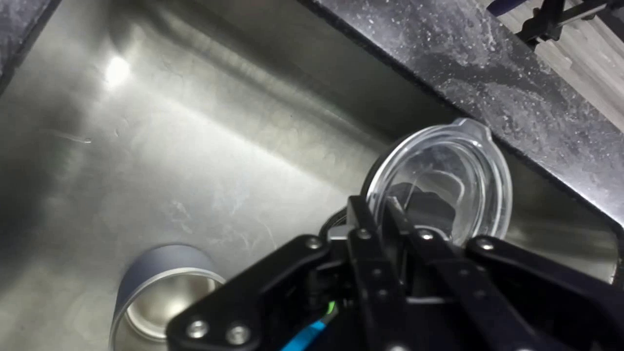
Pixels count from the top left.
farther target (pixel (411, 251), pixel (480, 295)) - pixel (411, 251)
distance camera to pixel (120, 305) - 22.4 centimeters
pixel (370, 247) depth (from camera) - 11.8 centimeters
